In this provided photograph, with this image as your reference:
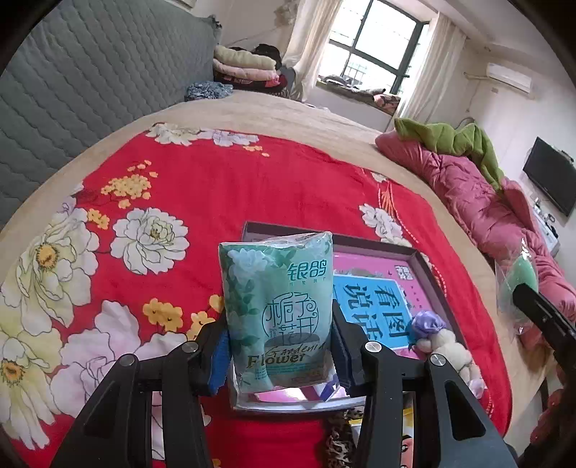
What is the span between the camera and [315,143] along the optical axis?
27.24 inches

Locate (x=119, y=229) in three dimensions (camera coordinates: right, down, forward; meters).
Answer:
(-0.211, -0.022, 0.228)

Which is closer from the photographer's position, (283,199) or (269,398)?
(269,398)

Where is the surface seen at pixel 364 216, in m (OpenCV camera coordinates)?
(0.158, -0.060, 0.418)

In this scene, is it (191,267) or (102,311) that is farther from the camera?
(191,267)

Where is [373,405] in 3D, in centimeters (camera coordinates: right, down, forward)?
(2.6, 4.6, 4.9)

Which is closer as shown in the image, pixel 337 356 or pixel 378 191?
pixel 337 356

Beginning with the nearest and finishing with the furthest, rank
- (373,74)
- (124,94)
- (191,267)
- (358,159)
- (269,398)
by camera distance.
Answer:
(269,398), (191,267), (124,94), (358,159), (373,74)

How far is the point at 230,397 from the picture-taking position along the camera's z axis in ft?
0.441

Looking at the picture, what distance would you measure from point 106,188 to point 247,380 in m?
0.356

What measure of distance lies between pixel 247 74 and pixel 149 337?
1748mm

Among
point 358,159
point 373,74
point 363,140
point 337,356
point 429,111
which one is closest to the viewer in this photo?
point 337,356

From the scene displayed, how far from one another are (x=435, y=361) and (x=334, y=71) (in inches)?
142.35

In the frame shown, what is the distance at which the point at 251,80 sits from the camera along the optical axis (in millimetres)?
1313

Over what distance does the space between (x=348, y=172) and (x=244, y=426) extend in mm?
556

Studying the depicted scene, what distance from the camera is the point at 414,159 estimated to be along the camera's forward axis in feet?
2.753

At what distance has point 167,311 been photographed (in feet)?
0.620

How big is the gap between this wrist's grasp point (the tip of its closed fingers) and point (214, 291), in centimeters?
12.2

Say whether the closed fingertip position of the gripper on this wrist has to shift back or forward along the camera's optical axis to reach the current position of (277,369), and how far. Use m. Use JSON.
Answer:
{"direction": "back", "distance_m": 0.039}

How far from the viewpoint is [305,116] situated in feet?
3.488

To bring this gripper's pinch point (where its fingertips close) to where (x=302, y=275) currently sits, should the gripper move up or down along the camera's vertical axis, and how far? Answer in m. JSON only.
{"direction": "up", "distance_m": 0.023}

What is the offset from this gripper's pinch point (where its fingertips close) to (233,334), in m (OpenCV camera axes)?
(-0.022, 0.003, -0.041)

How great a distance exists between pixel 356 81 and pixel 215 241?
364.9 centimetres

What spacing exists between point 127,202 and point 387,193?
1.935 ft

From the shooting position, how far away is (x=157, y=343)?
0.551ft

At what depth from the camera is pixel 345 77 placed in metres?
2.543

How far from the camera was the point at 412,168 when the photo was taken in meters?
0.875
